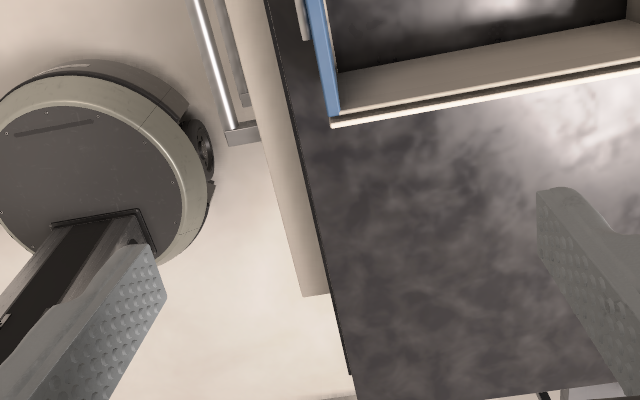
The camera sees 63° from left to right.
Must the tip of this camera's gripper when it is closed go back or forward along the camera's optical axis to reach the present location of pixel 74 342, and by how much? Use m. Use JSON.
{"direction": "back", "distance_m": 0.038}

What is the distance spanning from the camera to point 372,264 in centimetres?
62.3

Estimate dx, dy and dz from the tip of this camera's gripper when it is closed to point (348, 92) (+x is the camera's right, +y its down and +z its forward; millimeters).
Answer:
(19, -106, 293)

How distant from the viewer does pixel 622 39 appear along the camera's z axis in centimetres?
43.1

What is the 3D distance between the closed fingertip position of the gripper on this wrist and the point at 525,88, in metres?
0.304

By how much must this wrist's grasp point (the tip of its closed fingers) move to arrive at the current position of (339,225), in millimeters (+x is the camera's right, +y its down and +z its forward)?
(17, 15, 444)

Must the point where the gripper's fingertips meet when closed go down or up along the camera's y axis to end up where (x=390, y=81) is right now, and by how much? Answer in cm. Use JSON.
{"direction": "up", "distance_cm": 11.6}

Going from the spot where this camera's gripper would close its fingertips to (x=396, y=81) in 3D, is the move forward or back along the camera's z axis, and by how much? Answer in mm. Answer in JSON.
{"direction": "forward", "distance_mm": 295}

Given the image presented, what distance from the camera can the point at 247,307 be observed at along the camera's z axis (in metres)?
1.751

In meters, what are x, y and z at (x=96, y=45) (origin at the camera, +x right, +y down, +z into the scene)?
(-0.569, -0.393, 1.329)

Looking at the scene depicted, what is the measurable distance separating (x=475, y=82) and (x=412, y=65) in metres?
0.086

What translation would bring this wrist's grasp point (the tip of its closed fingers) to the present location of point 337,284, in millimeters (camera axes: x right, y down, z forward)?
(16, 89, 485)

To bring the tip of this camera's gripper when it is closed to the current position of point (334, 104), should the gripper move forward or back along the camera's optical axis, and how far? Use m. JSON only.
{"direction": "forward", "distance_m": 0.255}

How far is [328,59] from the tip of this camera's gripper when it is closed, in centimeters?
26.6

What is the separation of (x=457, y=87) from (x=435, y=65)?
68mm

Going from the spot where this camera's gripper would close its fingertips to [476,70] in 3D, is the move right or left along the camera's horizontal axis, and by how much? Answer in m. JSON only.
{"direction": "right", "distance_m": 0.124}

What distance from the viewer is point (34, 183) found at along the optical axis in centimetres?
123.4

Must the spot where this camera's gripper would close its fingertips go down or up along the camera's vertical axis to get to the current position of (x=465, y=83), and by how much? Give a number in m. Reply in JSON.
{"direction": "up", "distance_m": 0.105}

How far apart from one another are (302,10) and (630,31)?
0.280 metres

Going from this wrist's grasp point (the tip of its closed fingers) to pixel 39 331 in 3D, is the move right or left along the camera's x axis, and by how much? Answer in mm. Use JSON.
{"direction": "left", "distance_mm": 69}
